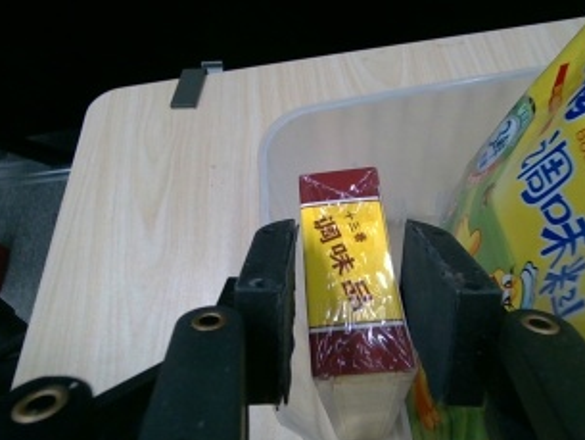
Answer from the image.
Input: Between the surface at (534,246) and the surface at (119,229), which is nearer the lens?
Output: The surface at (534,246) is nearer.
Input: Between the surface at (50,160) and the surface at (188,118), which is nearer the lens?
Output: The surface at (188,118) is nearer.
Input: Between the surface at (16,427) and the surface at (344,118), which is nearer the lens?
Output: The surface at (16,427) is nearer.
Input: Please tell me the depth of the surface at (449,293) as seen from the camera.
Output: Somewhere near 70 millimetres.
Input: Based on this photo, what's the distance between the surface at (449,293) and the surface at (16,427)?
Output: It comes to 65 millimetres.
Input: If you stretched a string from the surface at (188,118) straight to the surface at (344,118), how long would it be?
Output: I get 175 millimetres.
